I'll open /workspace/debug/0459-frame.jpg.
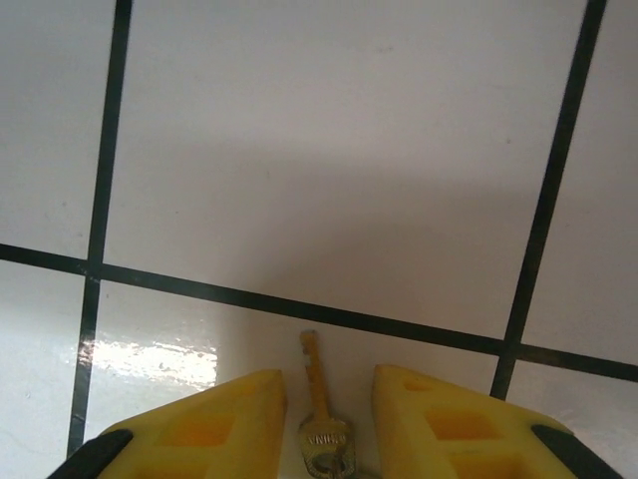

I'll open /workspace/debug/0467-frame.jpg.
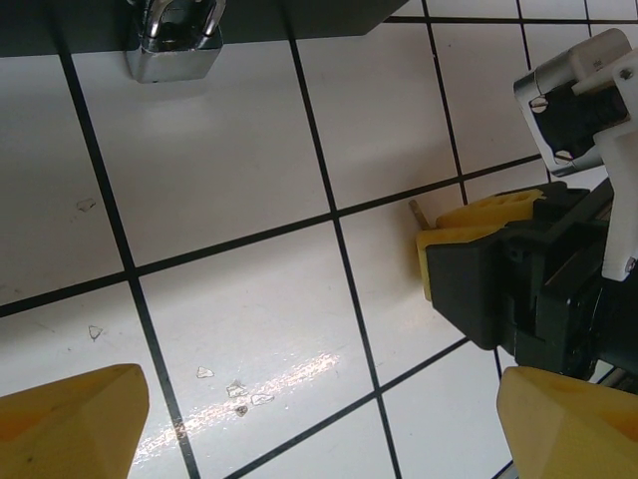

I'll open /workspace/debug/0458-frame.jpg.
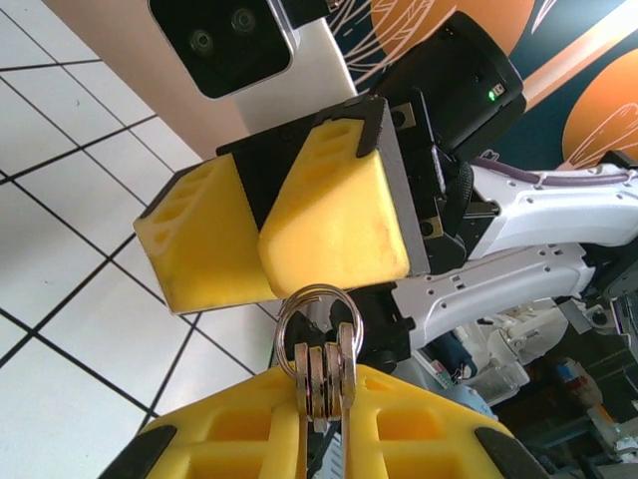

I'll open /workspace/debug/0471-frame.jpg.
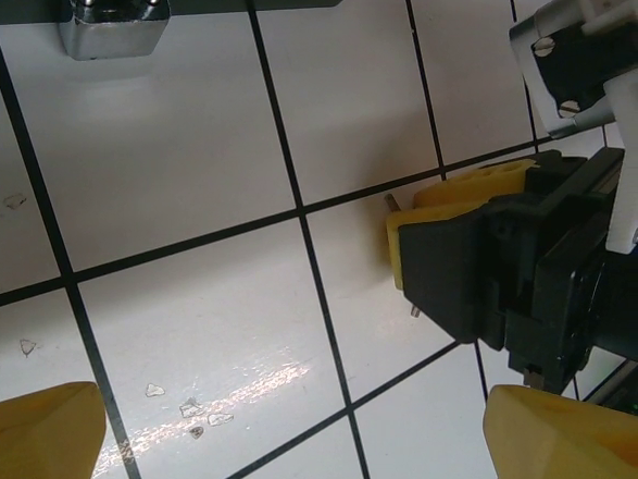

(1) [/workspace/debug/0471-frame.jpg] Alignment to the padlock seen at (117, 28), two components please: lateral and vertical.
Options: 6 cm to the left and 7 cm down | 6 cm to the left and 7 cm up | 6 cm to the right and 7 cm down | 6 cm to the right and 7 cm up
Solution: 6 cm to the left and 7 cm up
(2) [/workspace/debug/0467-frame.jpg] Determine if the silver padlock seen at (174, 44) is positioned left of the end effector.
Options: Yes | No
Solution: Yes
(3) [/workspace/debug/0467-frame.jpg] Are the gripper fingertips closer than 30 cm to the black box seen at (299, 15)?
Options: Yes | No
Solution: Yes
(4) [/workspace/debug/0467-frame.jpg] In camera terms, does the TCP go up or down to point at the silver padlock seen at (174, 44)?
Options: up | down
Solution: up
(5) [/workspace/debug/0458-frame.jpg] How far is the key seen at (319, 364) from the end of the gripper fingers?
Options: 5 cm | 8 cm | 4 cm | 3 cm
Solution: 3 cm
